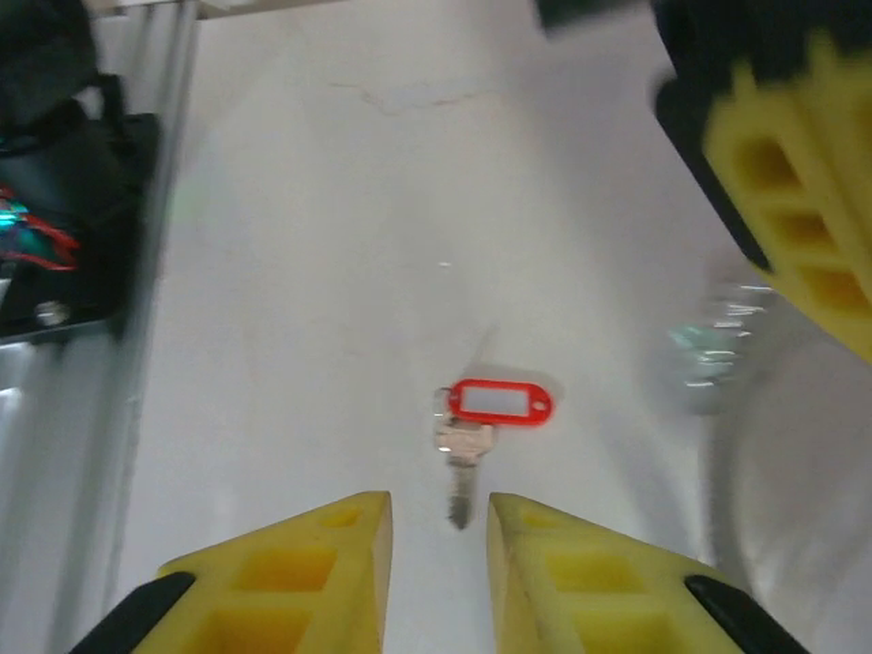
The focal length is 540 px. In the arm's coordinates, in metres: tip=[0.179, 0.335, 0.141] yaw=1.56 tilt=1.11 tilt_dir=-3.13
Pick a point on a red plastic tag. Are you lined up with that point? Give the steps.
Red plastic tag: pixel (499, 403)
Where the gripper would land, going straight down: (449, 626)
Offset right in the image ≈ 0.023 m
Offset up in the image ≈ 0.092 m
Image right, in the arm's axes = (cos(yaw), sin(yaw)) = (cos(1.56), sin(1.56)) = (0.011, 1.000)
Image up, in the arm's axes = (-sin(yaw), cos(yaw)) = (-1.000, 0.011)
Move = offset right × image right + offset up × image up = 0.023 × (0.011, 1.000) + 0.092 × (-1.000, 0.011) = (-0.092, 0.024) m
Goal = tip + move = (0.179, 0.335) + (-0.092, 0.024) = (0.087, 0.359) m
Length of the move = √((-0.092)² + 0.024²) = 0.095 m
Lined up (within 0.02 m)? 0.095 ≥ 0.02, so no
